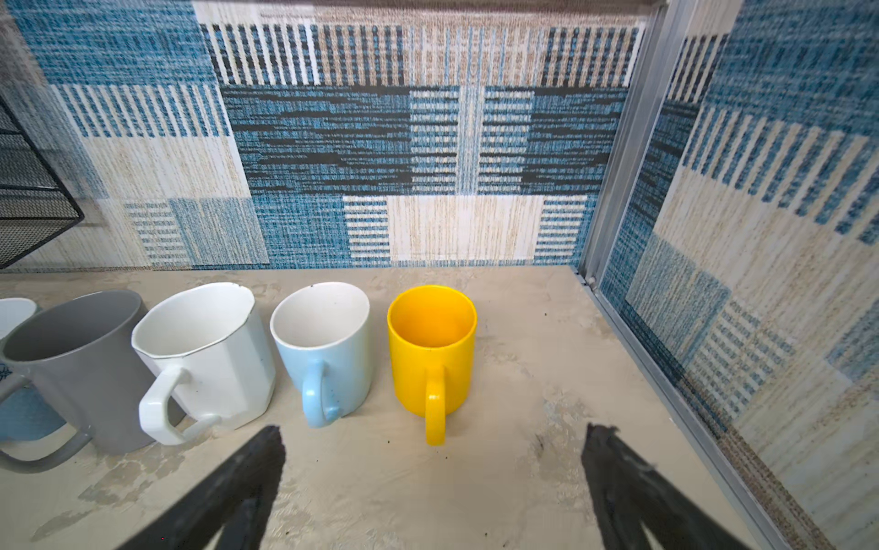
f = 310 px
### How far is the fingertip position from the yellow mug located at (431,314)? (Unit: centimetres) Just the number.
22.8

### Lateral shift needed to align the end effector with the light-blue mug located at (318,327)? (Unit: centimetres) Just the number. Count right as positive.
-11.5

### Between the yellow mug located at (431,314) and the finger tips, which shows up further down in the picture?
the finger tips

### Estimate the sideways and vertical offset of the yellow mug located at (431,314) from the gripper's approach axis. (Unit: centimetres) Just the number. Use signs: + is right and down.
0.1, 9.5

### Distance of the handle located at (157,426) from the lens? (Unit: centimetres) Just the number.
20.2

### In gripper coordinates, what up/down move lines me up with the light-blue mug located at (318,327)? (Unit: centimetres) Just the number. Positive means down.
10.4

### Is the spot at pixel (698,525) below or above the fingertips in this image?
below

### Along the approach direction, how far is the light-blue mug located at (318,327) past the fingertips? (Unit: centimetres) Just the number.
19.9

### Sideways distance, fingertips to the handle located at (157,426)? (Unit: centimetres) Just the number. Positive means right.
-17.9

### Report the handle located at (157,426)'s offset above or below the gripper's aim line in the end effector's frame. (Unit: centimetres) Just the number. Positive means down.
8.9

